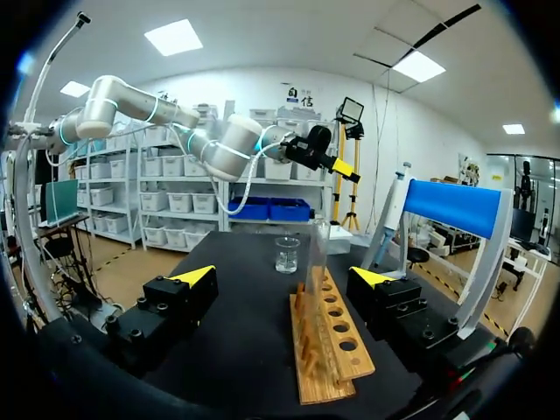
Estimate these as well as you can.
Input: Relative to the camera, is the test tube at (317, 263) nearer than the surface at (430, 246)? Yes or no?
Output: yes
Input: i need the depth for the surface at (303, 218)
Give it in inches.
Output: It's 75 inches away.
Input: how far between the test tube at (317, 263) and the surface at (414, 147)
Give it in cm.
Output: Estimated: 329 centimetres.
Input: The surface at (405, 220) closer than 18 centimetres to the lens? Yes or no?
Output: no
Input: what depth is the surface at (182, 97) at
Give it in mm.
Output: Looks like 2105 millimetres.
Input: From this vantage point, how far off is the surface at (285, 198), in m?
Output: 2.45 metres, roughly.
